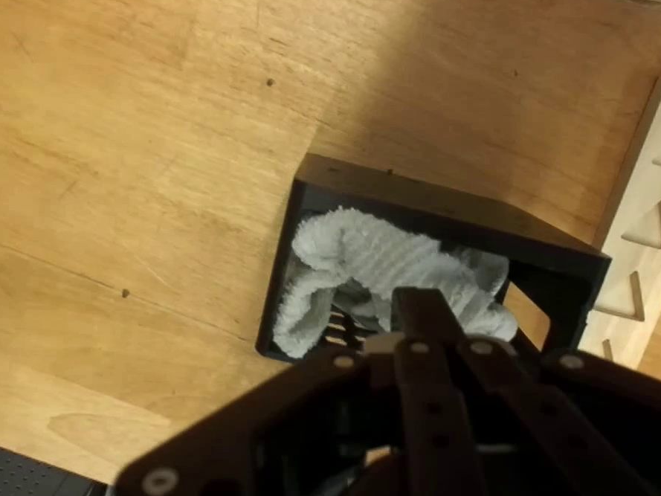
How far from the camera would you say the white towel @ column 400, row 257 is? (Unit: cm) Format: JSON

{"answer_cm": 21.1}

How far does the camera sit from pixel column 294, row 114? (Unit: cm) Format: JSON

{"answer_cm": 33.8}

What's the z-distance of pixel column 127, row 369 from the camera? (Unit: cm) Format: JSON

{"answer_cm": 38.0}

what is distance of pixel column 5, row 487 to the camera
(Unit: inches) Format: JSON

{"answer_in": 40.2}

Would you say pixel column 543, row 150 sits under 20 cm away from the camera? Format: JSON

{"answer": false}

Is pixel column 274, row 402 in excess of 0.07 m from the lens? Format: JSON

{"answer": true}

